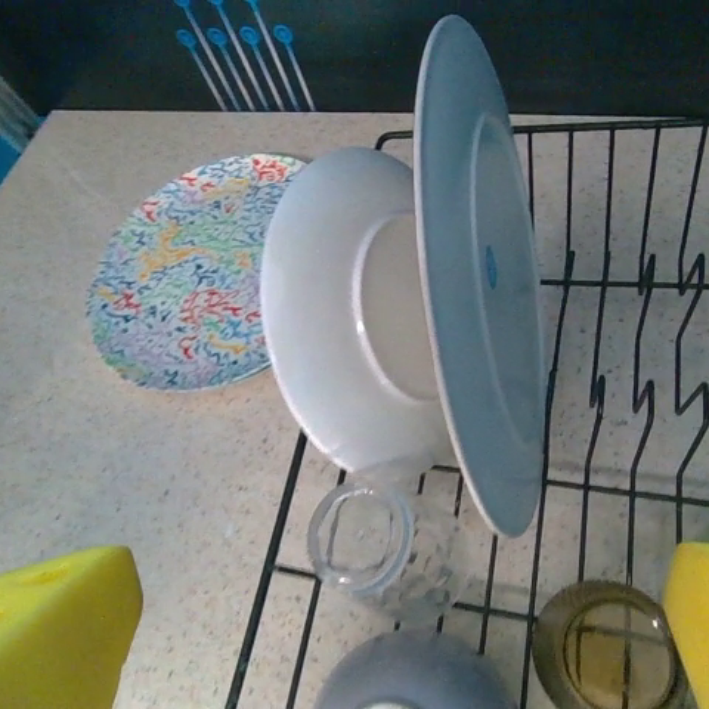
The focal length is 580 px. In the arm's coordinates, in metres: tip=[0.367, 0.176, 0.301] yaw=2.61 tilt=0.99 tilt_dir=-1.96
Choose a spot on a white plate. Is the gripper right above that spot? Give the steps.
White plate: pixel (341, 296)
Spot straight below the gripper: (504, 654)
Offset right in the image ≈ -0.057 m
Offset up in the image ≈ 0.159 m
Image right, in the arm's axes = (cos(yaw), sin(yaw)) = (cos(2.61), sin(2.61)) = (-0.862, 0.507)
Image up, in the arm's axes = (-sin(yaw), cos(yaw)) = (-0.507, -0.862)
Move = offset right * image right + offset up * image up = -0.057 * (-0.862, 0.507) + 0.159 * (-0.507, -0.862) = (-0.031, -0.166) m
Goal = tip + move = (0.367, 0.176) + (-0.031, -0.166) = (0.336, 0.010) m
Distance to move = sqrt((-0.031)^2 + (-0.166)^2) = 0.169 m
Lined up (within 0.02 m)? 0.169 >= 0.02, so no
